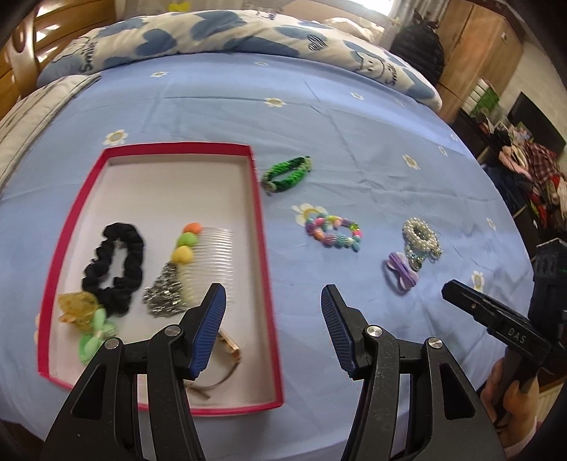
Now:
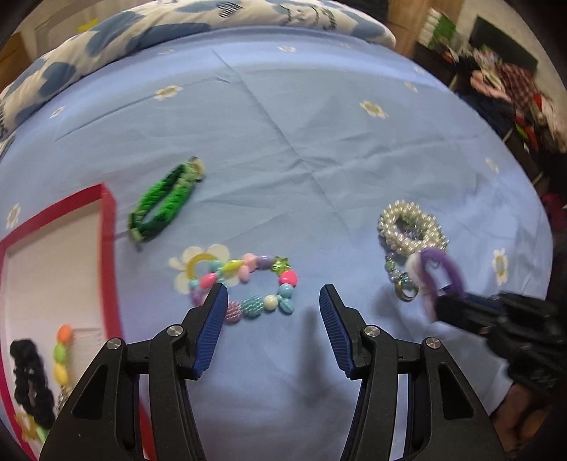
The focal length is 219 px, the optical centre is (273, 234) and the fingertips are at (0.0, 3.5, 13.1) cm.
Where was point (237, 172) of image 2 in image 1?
[329, 174]
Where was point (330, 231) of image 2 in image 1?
[378, 220]
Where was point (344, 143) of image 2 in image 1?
[389, 178]
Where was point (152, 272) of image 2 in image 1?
[280, 209]
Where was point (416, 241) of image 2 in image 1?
[423, 240]
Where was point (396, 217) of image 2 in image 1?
[414, 226]
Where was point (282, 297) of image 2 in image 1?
[355, 241]
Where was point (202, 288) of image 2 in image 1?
[315, 225]
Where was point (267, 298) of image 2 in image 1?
[348, 238]
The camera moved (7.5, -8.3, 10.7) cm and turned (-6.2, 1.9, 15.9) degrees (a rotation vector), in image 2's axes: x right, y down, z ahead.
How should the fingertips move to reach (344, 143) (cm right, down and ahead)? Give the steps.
In image 1: (389, 178)
Lens distortion: too large to triangulate
Depth by eye ≈ 22.7 cm
Right of the camera ≈ 8.1 cm
Down from the camera ≈ -10.4 cm
Offset = (right, down, depth) − fingertips = (8.1, -10.4, 22.7) − (0.0, 3.5, 13.1) = (8.1, -13.9, 9.6) cm
Between the fingers? no
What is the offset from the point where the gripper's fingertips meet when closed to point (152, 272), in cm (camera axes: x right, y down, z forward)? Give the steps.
In image 1: (280, 209)
Lens distortion: too large to triangulate
Depth by eye ≈ 14.0 cm
Right of the camera ≈ -8.8 cm
Down from the camera ≈ 2.8 cm
Offset = (right, down, depth) − fingertips = (-8.8, 2.8, 14.0) − (0.0, 3.5, 13.1) = (-8.8, -0.7, 0.9) cm
Between the fingers? no
